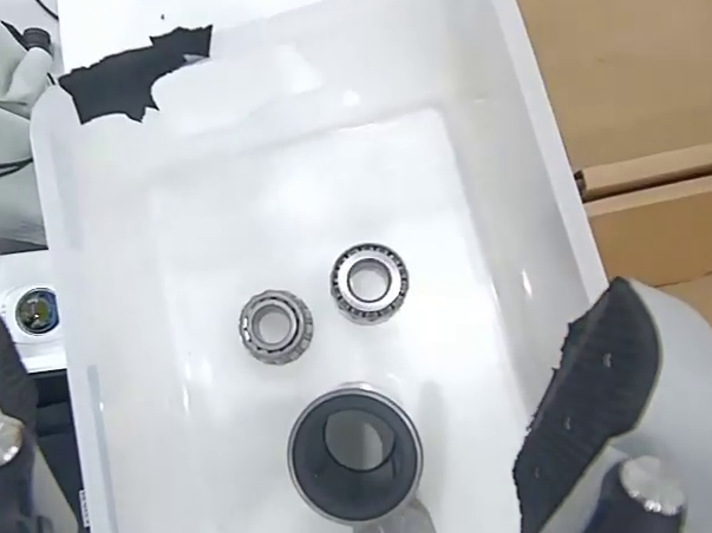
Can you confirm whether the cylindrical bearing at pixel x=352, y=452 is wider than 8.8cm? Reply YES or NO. NO.
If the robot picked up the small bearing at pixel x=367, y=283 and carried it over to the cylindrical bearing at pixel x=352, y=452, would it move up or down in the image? down
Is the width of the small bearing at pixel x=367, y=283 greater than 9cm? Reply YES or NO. NO.
